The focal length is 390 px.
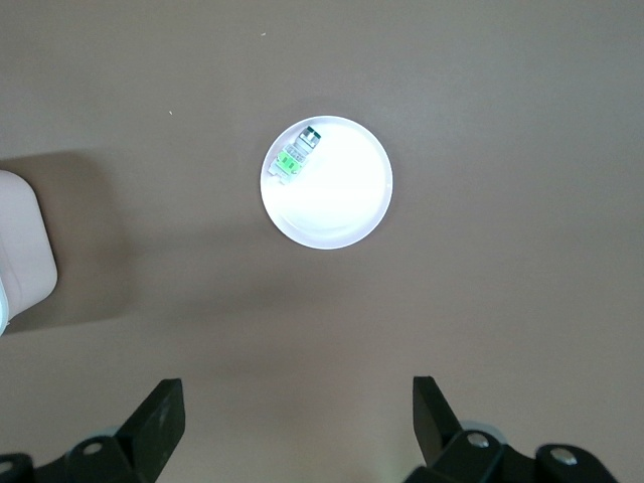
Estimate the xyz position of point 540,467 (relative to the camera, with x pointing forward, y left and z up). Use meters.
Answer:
(0.095, -0.053, -0.055)

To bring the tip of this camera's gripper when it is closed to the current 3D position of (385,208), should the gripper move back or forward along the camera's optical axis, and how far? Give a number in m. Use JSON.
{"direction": "forward", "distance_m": 0.387}

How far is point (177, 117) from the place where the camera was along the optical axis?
544 mm

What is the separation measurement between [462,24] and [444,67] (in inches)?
2.33

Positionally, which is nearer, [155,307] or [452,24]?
[452,24]

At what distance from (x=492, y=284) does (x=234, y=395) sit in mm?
438

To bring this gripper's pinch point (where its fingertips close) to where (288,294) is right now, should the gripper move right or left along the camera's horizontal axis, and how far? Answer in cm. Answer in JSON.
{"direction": "left", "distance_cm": 4.3}

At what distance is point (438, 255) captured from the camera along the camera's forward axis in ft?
1.89

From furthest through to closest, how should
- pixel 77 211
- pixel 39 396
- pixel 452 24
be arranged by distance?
1. pixel 39 396
2. pixel 77 211
3. pixel 452 24

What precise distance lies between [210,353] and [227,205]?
0.23 meters

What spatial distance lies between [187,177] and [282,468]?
0.49m

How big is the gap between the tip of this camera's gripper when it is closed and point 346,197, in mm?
418

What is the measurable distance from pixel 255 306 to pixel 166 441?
18.26 inches

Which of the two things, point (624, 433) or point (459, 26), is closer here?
point (459, 26)

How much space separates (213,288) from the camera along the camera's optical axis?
23.16 inches

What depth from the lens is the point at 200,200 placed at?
56.5cm

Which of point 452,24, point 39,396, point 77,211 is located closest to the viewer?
point 452,24

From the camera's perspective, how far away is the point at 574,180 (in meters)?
0.56

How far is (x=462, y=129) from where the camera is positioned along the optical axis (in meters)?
0.54

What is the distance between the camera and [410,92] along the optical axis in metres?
0.54

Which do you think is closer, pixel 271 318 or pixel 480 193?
pixel 480 193

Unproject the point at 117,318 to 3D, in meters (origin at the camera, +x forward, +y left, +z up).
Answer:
(0.598, 0.320, -0.117)

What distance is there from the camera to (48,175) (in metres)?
0.56

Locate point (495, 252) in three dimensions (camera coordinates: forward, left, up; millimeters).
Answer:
(575, -254, -13)

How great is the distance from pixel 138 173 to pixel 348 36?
352mm

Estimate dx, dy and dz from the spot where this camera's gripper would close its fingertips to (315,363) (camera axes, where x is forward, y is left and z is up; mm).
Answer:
(446, 3, -129)

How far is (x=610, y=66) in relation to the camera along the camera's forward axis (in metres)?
0.53
